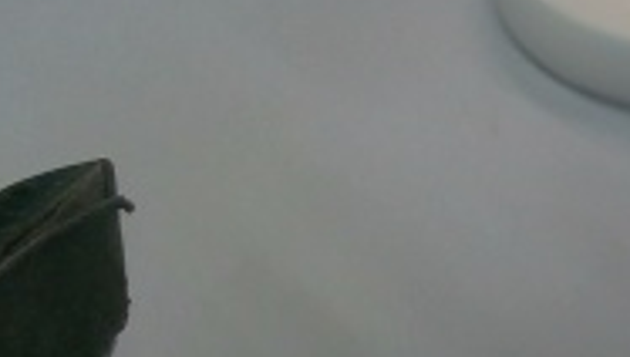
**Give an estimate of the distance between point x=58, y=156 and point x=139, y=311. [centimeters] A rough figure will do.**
7 centimeters

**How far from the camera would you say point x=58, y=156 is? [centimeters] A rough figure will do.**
24 centimeters

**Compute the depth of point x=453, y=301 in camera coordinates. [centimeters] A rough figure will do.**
19 centimeters

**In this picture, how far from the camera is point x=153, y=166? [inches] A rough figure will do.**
9 inches

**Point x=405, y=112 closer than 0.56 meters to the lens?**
yes

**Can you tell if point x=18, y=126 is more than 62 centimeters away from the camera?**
no

